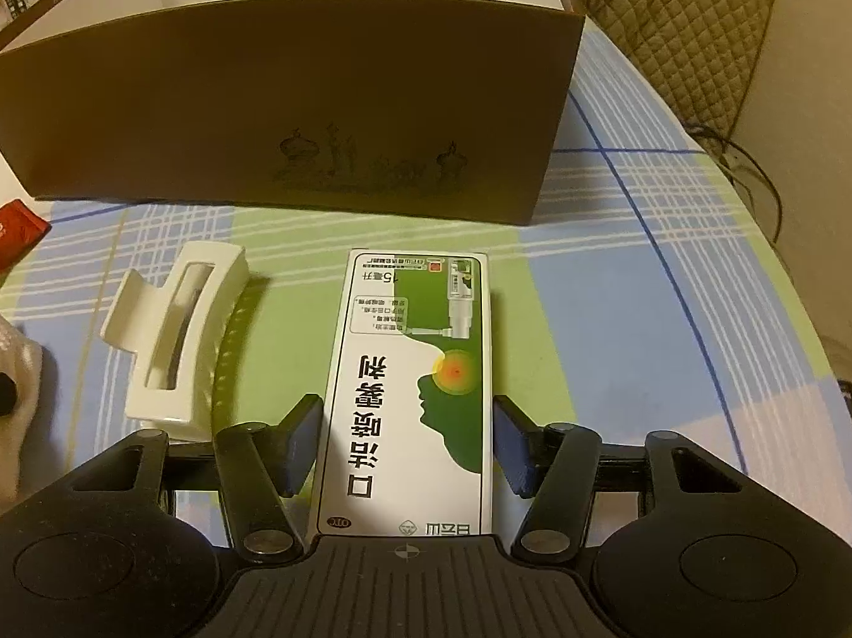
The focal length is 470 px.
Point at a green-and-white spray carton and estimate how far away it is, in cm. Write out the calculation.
Position in the image: (411, 393)
Endpoints: (327, 391), (492, 396)
Apparent span = √((492 - 327)² + (396 - 391)²) = 165 px
True span ≈ 4.7 cm
Distance = focal length × true span / apparent span = 470 × 4.7 / 165 = 13.4 cm
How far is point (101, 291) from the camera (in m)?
0.214
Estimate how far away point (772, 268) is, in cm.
21.5
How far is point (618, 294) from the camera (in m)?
0.209
